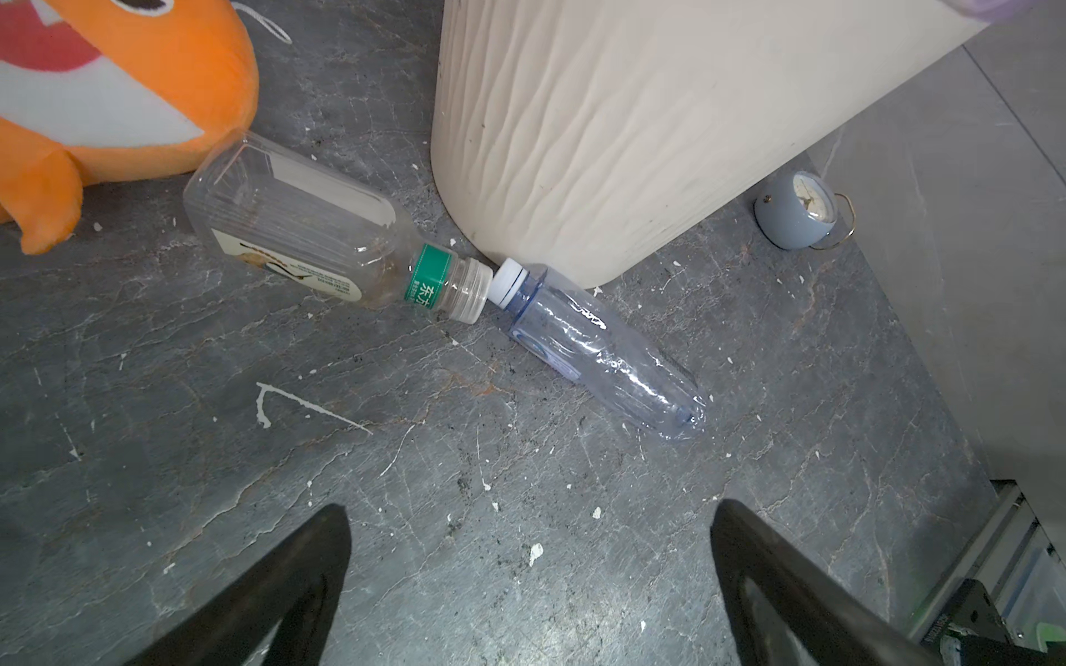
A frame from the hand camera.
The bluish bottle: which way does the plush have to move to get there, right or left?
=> right
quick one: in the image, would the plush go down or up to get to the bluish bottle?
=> down
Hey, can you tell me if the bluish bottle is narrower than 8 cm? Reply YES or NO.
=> YES
